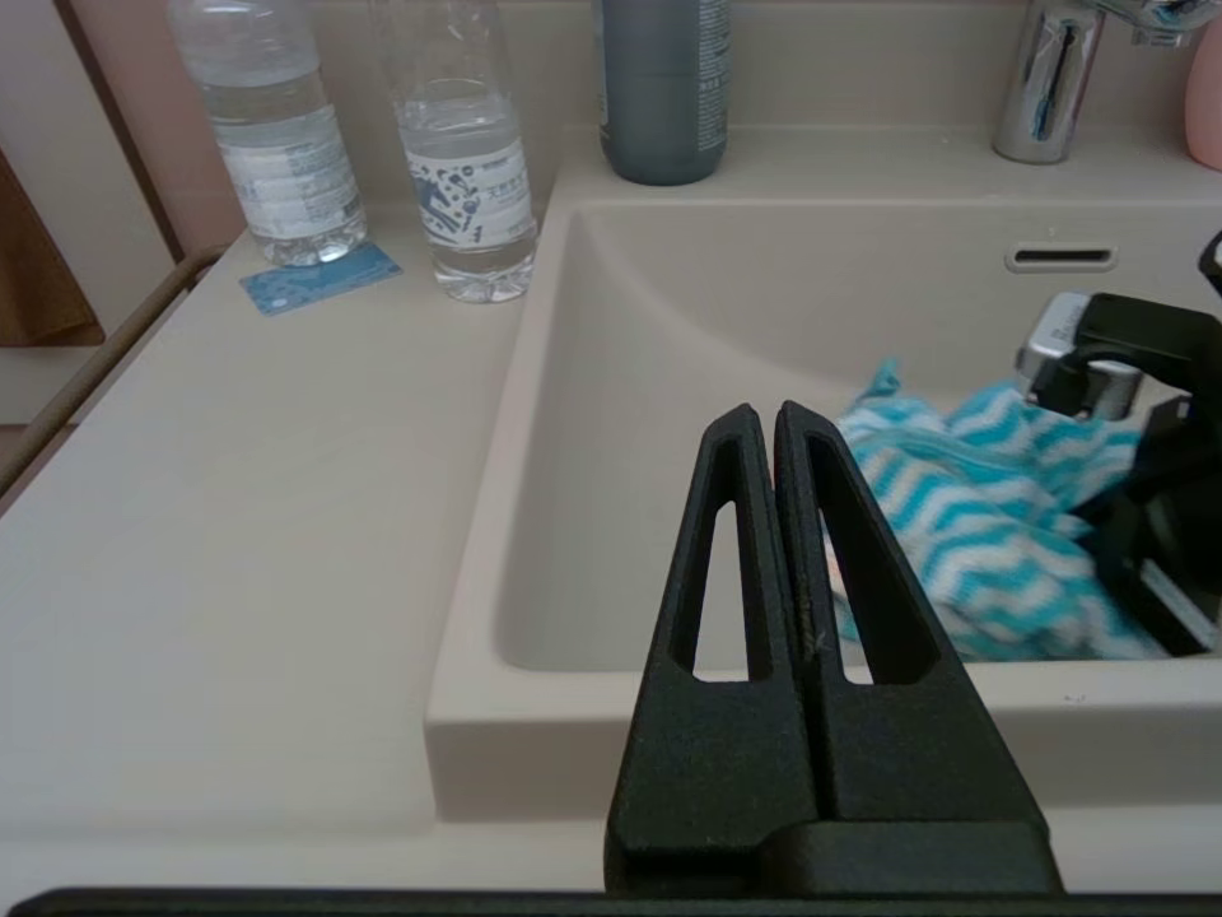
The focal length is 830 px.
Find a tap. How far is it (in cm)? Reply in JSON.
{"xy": [1052, 49], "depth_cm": 46.1}
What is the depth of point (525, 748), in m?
0.22
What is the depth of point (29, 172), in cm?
55.0
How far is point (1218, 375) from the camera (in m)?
0.27
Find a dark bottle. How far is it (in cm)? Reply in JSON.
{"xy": [661, 142], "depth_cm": 46.2}
